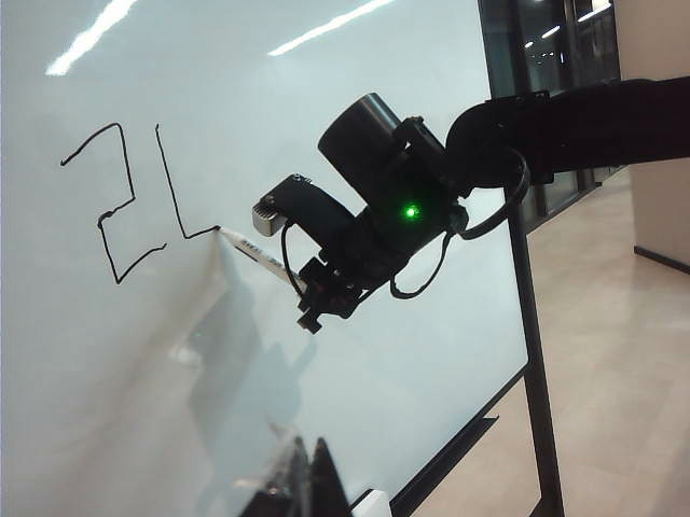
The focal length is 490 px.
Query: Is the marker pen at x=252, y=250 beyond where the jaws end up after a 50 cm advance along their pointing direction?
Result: No
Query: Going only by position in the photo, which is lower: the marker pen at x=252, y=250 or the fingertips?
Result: The fingertips
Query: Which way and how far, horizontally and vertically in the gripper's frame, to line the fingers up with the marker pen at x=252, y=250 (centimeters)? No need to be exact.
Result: 10 cm to the left, 17 cm down
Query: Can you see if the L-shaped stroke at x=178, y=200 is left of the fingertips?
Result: Yes
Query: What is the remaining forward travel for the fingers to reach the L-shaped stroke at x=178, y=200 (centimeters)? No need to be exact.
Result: Roughly 38 cm
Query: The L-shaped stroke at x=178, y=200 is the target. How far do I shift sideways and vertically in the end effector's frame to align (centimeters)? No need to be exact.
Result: 17 cm to the left, 10 cm down
